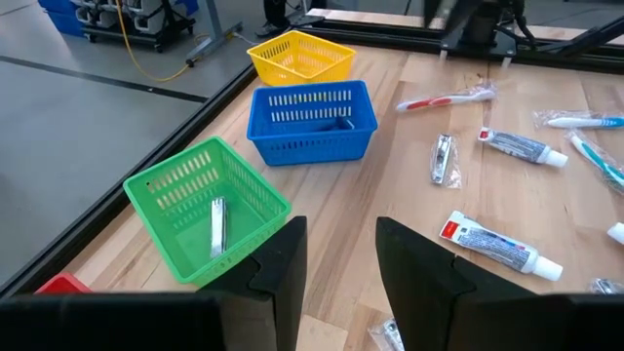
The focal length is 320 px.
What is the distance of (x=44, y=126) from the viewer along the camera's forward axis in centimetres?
204.8

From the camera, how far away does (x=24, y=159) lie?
182.1 cm

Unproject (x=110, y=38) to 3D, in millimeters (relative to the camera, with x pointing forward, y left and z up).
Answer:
(2859, 1865, 1279)

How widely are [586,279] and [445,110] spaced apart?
0.273 metres

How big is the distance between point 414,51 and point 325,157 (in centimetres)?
35.3

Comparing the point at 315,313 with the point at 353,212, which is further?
the point at 353,212

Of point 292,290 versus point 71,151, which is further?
point 71,151

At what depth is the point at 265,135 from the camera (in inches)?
17.19

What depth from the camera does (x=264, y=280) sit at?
2.53 inches

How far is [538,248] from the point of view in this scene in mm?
305

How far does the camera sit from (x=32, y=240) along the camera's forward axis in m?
1.415

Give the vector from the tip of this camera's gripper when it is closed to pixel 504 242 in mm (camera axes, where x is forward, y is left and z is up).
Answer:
(180, -165, -40)

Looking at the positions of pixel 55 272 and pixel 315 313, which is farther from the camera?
pixel 55 272

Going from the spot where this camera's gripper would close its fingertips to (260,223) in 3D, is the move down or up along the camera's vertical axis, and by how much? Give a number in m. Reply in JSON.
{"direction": "down", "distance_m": 0.030}

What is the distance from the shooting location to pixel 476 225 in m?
0.310

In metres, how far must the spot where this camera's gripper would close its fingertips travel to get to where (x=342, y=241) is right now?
0.221

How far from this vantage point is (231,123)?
47.8 centimetres

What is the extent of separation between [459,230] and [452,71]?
34.6 cm

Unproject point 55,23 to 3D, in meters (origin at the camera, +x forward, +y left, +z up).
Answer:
(3.069, 2.545, 1.515)

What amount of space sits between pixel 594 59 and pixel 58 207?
2040 mm

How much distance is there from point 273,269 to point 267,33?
307.1 cm

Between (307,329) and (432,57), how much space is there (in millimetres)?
528

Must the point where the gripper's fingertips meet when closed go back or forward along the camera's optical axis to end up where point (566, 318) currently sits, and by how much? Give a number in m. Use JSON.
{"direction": "back", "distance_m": 0.075}

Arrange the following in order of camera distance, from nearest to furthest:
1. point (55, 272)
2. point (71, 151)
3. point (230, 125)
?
point (55, 272) < point (230, 125) < point (71, 151)

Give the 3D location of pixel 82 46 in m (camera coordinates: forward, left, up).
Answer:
(2.899, 2.153, 1.224)

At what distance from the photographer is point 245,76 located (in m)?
0.545

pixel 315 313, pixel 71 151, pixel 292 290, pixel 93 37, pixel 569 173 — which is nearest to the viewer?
pixel 292 290
